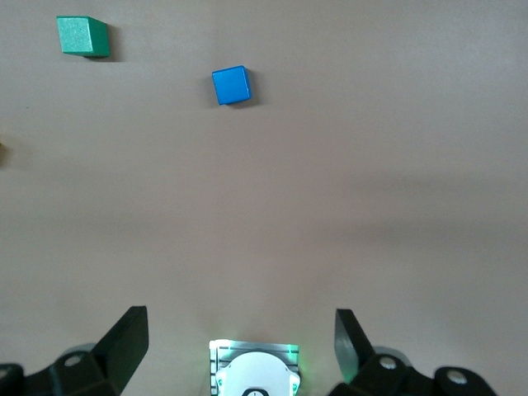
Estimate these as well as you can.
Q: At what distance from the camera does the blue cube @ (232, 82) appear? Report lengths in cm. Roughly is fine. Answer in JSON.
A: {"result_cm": 48}
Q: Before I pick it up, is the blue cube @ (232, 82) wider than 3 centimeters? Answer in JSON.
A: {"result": true}
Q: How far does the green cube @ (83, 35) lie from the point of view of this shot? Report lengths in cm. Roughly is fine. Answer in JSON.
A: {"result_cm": 46}
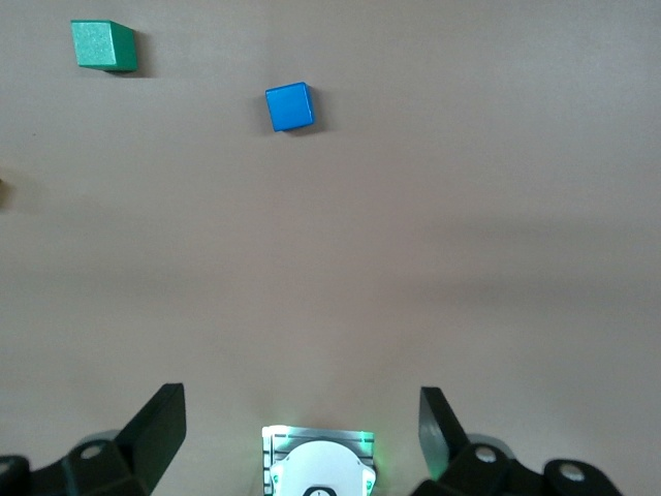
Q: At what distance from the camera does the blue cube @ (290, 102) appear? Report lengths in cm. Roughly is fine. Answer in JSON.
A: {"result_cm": 48}
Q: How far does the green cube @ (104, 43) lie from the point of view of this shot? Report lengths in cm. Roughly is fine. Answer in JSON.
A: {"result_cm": 47}
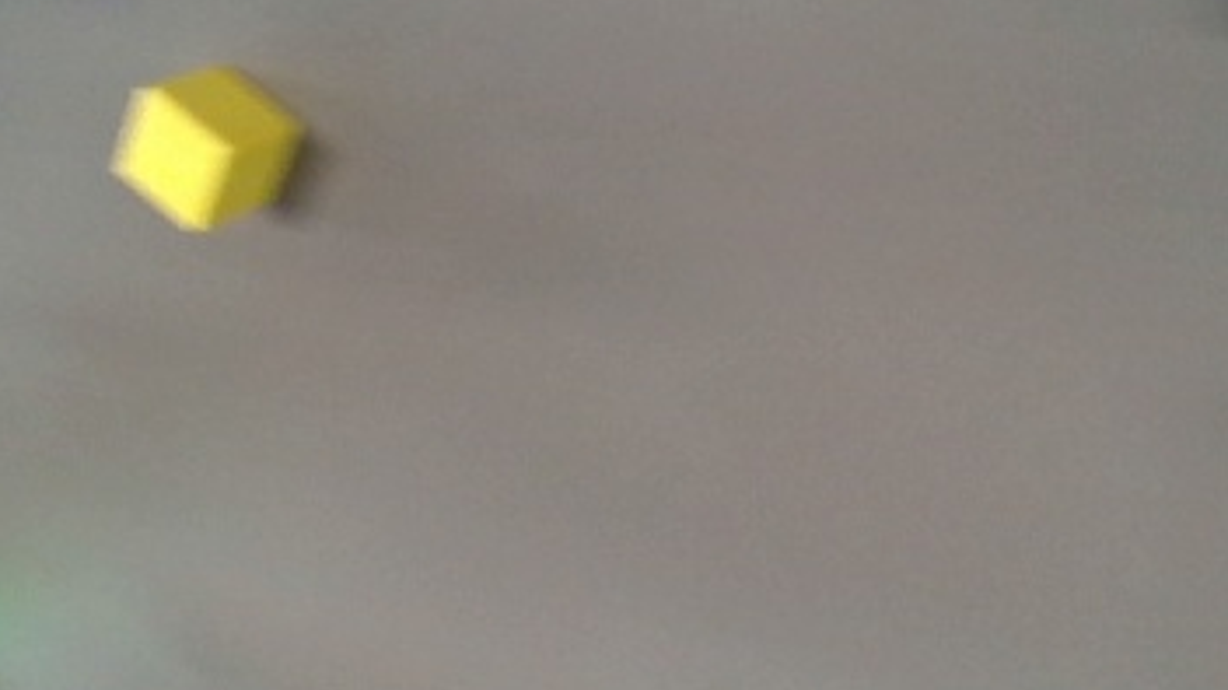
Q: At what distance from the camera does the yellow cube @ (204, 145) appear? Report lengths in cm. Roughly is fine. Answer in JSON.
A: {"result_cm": 58}
